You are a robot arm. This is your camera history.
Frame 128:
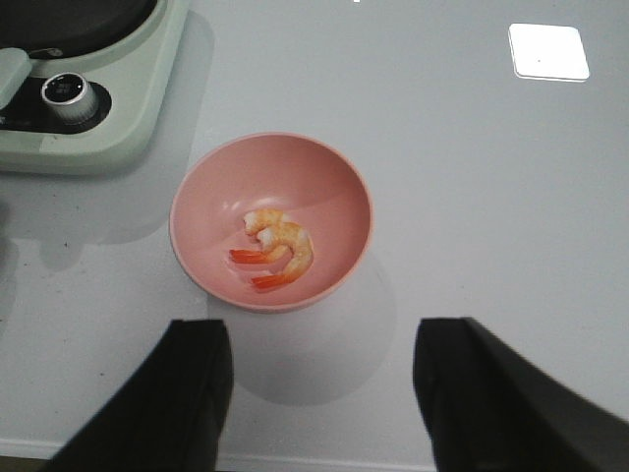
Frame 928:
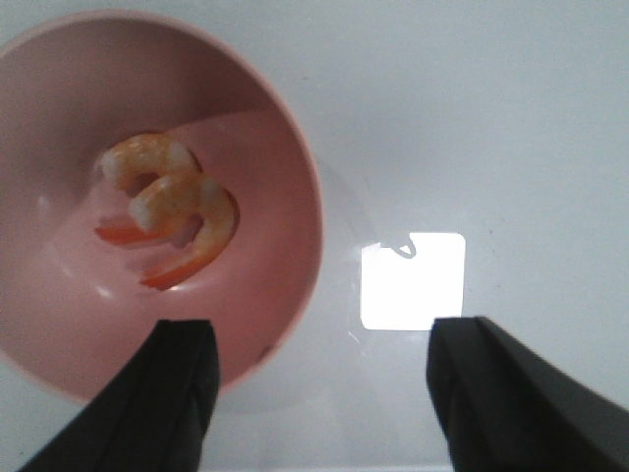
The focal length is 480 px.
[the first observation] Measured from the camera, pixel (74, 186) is 39.7 cm away.
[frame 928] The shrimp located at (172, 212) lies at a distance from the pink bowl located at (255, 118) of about 5.5 cm.
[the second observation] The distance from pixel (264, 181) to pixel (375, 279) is 7.2 cm.
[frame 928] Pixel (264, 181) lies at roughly 20.1 cm from the camera.
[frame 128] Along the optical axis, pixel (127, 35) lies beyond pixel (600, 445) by 32.7 cm.
